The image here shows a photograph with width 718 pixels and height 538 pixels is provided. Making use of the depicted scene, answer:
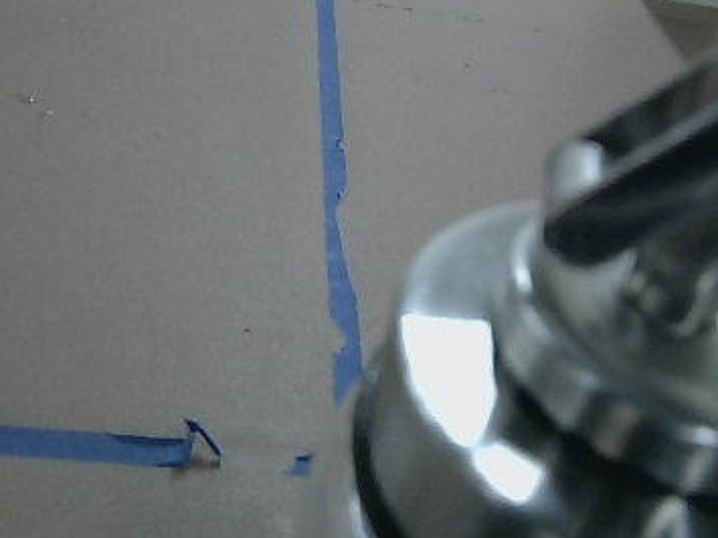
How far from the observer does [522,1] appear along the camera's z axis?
0.580m

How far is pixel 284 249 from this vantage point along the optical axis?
0.351 m

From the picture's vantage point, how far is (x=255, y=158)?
1.285 ft

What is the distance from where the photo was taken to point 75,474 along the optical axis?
0.260 meters

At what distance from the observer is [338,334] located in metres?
0.322

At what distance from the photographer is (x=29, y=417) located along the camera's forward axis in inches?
10.65

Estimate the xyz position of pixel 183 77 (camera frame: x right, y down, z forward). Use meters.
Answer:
(-0.082, -0.089, 0.430)

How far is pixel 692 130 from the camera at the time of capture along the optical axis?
0.270 feet

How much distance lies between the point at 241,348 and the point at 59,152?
0.123 meters

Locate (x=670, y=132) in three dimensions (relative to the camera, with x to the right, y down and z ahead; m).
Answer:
(0.028, -0.012, 0.085)

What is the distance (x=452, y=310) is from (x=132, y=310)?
22.6cm

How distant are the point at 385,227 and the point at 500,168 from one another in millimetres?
79

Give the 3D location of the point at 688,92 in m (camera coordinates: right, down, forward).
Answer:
(0.031, -0.017, 0.088)

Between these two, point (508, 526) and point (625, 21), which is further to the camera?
point (625, 21)

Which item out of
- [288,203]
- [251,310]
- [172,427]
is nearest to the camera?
[172,427]

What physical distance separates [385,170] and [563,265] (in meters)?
0.311

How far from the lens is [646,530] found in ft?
0.285

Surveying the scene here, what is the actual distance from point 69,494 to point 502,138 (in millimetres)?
271

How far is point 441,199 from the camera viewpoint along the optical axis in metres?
0.395

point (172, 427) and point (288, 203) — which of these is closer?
point (172, 427)

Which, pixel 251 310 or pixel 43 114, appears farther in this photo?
pixel 43 114

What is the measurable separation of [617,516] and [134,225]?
0.919 feet

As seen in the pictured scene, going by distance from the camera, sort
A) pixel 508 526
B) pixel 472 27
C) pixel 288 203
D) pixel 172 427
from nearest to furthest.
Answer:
pixel 508 526 → pixel 172 427 → pixel 288 203 → pixel 472 27
